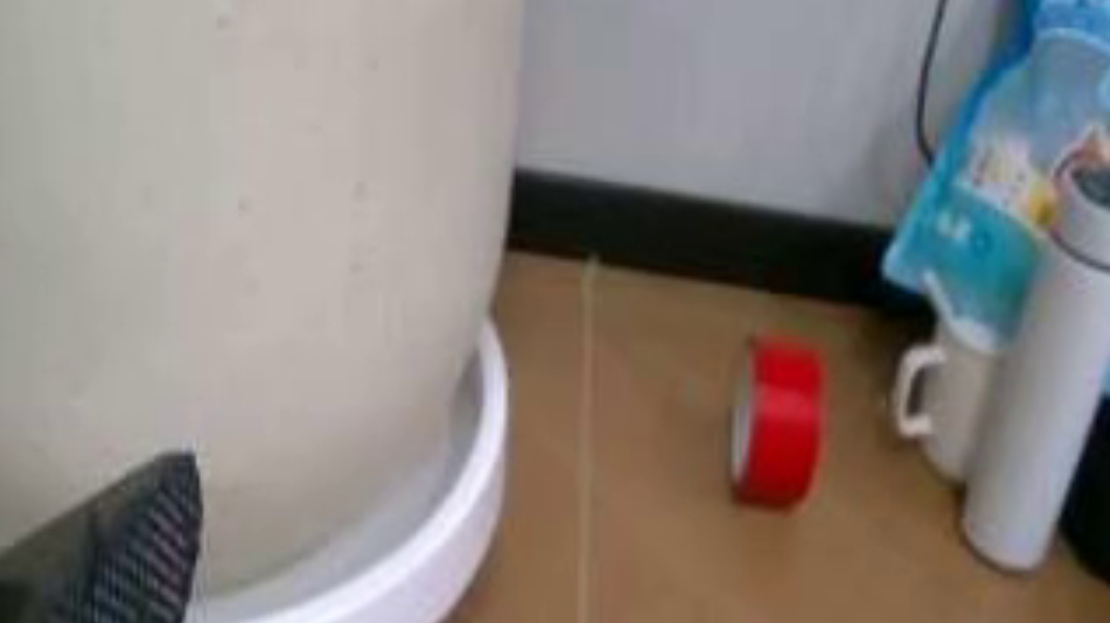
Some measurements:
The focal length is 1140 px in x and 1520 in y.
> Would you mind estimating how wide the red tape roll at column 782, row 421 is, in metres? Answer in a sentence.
From the image, the width of the red tape roll at column 782, row 421 is estimated at 0.062 metres.
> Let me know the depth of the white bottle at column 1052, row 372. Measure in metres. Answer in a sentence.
Along the camera's viewing axis, the white bottle at column 1052, row 372 is 0.786 metres out.
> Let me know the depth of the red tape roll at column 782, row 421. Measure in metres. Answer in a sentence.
The distance between the lens and the red tape roll at column 782, row 421 is 0.818 metres.
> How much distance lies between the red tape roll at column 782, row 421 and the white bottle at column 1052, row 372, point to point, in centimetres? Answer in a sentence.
The distance separating the red tape roll at column 782, row 421 and the white bottle at column 1052, row 372 is roughly 18.6 centimetres.
